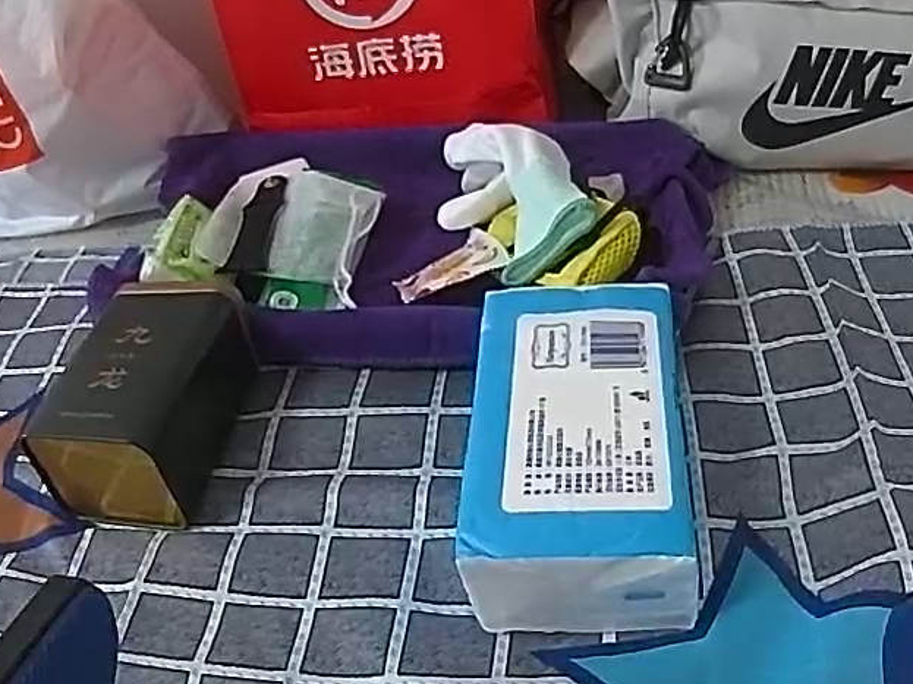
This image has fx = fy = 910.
Operator: If the goal is to get the purple cloth tray seen at (667, 173) nearer the photo's vertical midline, should I tap its left or right side?
A) left
B) right
Robot: B
Operator: Of the right or left border of the picture, which does the purple cloth tray seen at (667, 173) sit away from?
A) left
B) right
Robot: A
